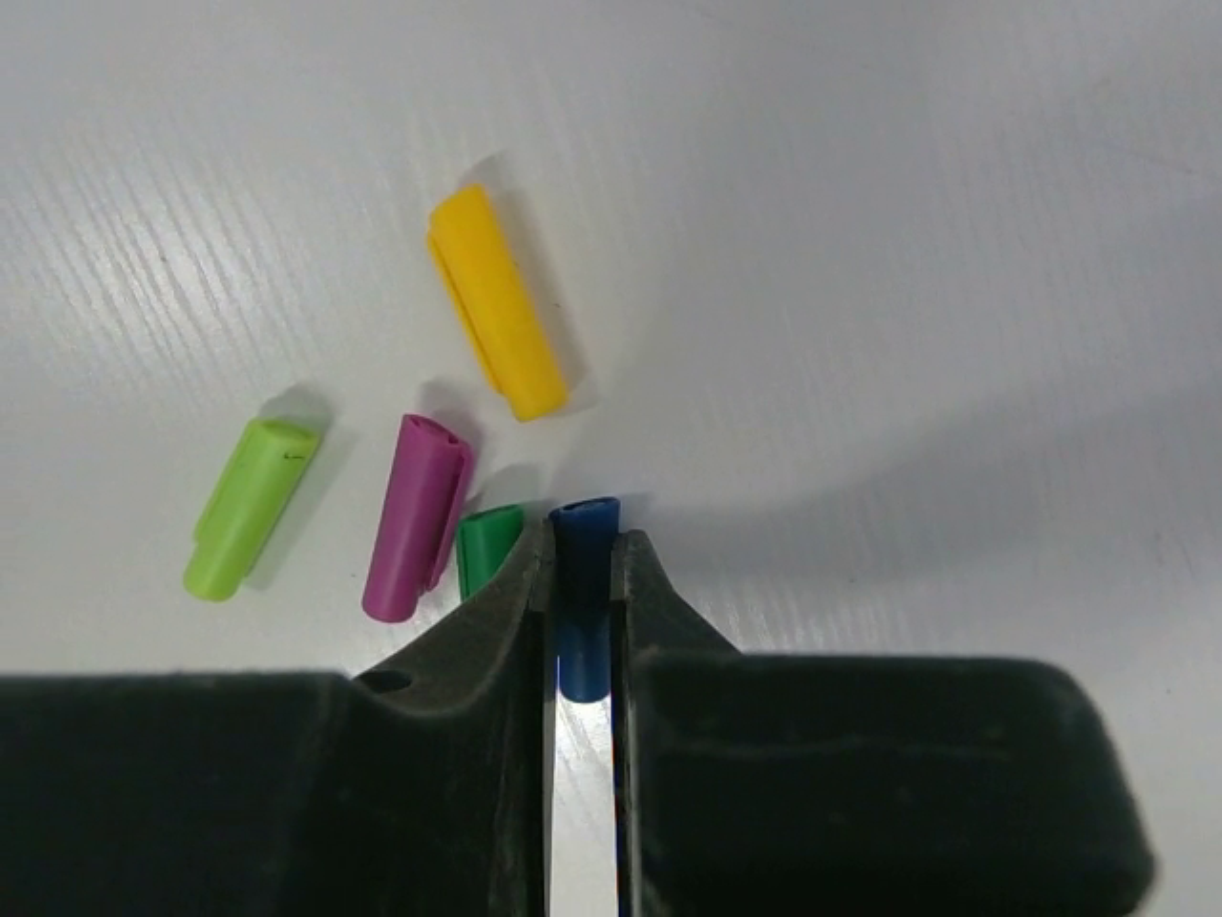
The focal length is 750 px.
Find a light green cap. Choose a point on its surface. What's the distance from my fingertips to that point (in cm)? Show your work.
Where the fingertips would meet: pixel (609, 538), depth ≈ 14.9 cm
Light green cap: pixel (249, 507), depth ≈ 14.7 cm
Forward = object depth − fingertip depth = 14.7 − 14.9 = -0.2 cm
Right of the fingertips ≈ -7.1 cm
Down from the fingertips ≈ -0.6 cm
Straight-line distance = √(forward² + right² + down²) = √((-0.2)² + (-7.1)² + (-0.6)²) = 7.1 cm
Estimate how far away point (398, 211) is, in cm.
13.8
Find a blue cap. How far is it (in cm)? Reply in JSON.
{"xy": [581, 612], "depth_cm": 14.3}
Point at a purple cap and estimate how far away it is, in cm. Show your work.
Location: (415, 516)
Edges: (382, 514), (453, 530)
Size in the image = √((453 − 382)² + (530 − 514)²) = 73 px
True size ≈ 1.4 cm
Distance = focal length × true size ÷ size in the image = 750 × 1.4 ÷ 73 = 14.4 cm
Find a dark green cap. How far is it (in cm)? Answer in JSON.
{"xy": [487, 549], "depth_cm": 14.4}
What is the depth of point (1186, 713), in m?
0.149
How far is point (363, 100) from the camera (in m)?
0.134
